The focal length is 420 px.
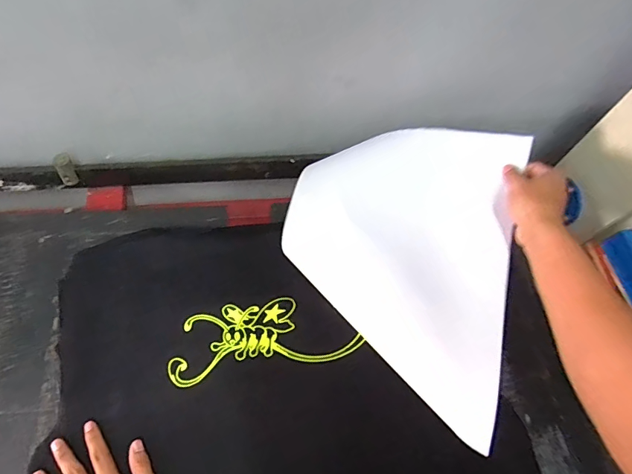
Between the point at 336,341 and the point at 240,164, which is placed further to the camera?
the point at 240,164

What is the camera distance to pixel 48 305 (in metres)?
0.55

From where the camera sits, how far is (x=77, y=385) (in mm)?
505

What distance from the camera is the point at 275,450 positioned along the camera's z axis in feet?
1.75

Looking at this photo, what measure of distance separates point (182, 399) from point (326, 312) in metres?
0.22

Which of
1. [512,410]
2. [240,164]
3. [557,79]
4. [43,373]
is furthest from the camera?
[557,79]

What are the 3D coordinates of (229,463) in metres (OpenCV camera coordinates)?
(-0.109, 0.283, 0.516)

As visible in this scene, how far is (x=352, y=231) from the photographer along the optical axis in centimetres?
58.7

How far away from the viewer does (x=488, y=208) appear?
0.62m

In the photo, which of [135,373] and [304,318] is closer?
[135,373]

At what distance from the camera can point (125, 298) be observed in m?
0.56

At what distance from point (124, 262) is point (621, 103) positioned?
727 millimetres

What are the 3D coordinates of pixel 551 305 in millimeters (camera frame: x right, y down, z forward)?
(250, 74, 496)

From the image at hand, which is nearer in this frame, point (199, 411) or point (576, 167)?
point (199, 411)

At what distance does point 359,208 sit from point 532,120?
0.47 meters

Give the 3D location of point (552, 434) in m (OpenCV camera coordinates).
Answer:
(0.293, 0.250, 0.576)

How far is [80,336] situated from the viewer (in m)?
0.54

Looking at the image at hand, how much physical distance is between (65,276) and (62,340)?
0.312ft

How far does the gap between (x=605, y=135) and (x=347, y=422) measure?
1.785ft

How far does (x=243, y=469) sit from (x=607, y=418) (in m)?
0.39

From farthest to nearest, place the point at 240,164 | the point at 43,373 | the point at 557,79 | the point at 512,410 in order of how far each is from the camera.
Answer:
the point at 557,79, the point at 240,164, the point at 512,410, the point at 43,373

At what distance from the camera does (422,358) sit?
551mm

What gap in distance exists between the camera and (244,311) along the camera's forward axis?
577mm
